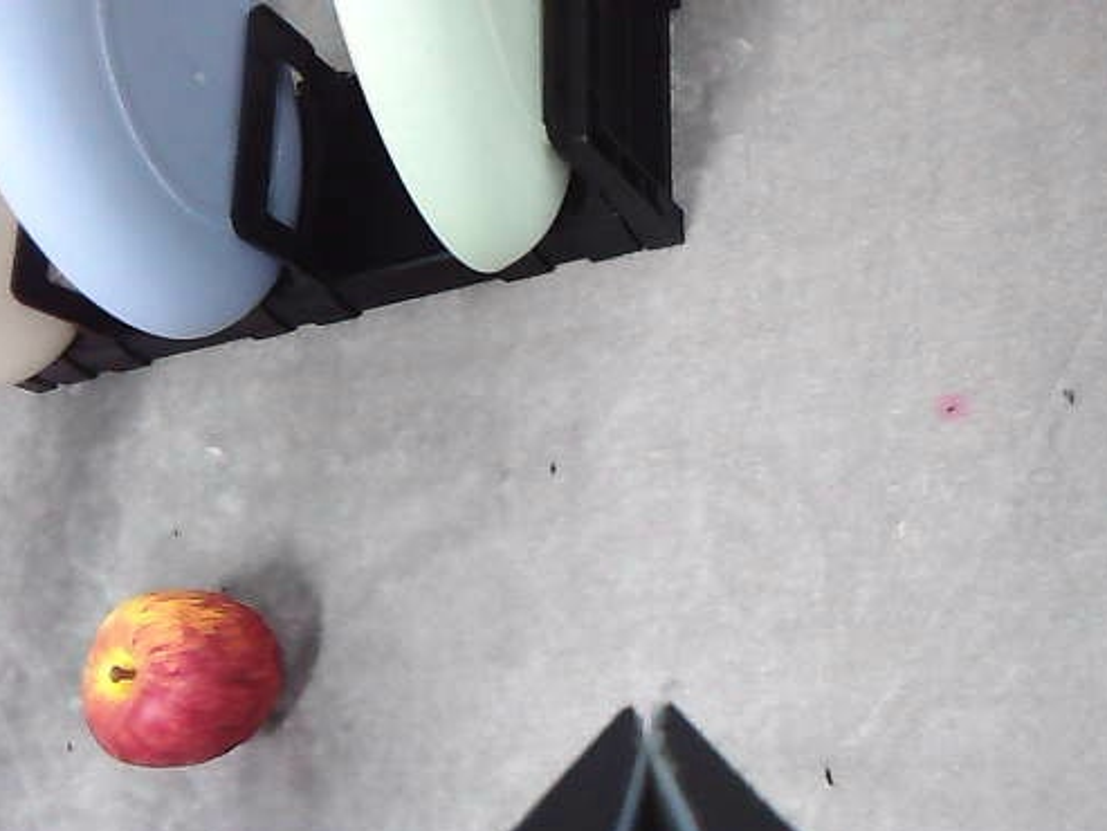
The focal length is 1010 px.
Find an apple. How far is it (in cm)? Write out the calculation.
Position in the image: (185, 677)
Edge pixels: (184, 591), (184, 766)
Size in pixels = 766 - 591 = 175 px
True size ≈ 7.2 cm
Depth = focal length * true size / size in pixels = 1010 * 7.2 / 175 = 41.6 cm
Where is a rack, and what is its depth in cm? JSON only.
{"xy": [611, 138], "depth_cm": 35.3}
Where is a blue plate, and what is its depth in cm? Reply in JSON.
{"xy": [108, 160], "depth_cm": 34.8}
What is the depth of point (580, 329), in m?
0.418
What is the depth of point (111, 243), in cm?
35.5
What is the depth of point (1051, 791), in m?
0.315
